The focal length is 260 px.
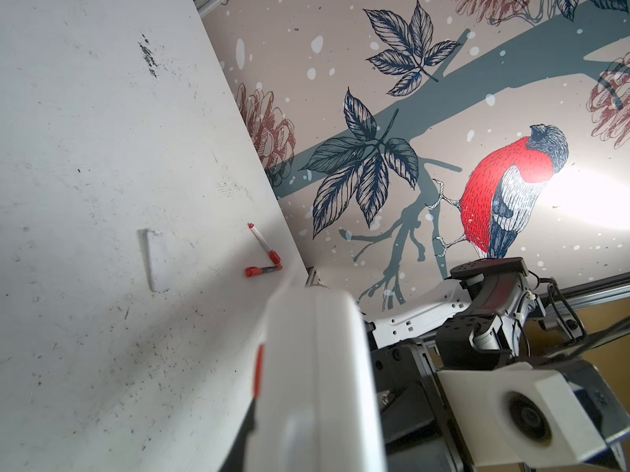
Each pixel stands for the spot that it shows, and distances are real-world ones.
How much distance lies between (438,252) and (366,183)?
0.854 feet

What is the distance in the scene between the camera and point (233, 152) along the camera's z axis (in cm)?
54.4

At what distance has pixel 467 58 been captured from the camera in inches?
23.40

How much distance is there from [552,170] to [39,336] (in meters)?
0.88

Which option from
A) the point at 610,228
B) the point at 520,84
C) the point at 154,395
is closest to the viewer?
the point at 154,395

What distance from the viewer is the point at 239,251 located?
0.45 metres

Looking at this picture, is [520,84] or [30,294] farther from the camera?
[520,84]

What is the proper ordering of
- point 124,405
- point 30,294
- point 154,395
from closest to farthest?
point 30,294 → point 124,405 → point 154,395

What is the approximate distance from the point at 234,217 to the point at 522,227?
0.69 m

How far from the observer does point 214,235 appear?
395 mm

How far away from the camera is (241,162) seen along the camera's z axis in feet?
1.87

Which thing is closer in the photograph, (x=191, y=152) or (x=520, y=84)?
(x=191, y=152)

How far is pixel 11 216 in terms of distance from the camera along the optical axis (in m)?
0.18

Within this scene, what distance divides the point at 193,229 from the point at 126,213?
0.318ft

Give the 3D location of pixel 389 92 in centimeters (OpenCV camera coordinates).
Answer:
(17.7, -32.2, 63.9)

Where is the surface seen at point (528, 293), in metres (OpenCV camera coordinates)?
(0.319, 0.081, 0.419)

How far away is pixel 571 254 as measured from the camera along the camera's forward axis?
0.69 m

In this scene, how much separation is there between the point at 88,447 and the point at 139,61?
419 millimetres

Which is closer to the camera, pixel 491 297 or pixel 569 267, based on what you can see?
pixel 491 297

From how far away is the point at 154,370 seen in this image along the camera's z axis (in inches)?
9.55

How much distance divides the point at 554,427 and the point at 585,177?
0.74 m

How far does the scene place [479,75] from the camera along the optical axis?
1.967ft

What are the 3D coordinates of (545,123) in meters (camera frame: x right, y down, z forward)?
(0.504, -0.232, 0.605)
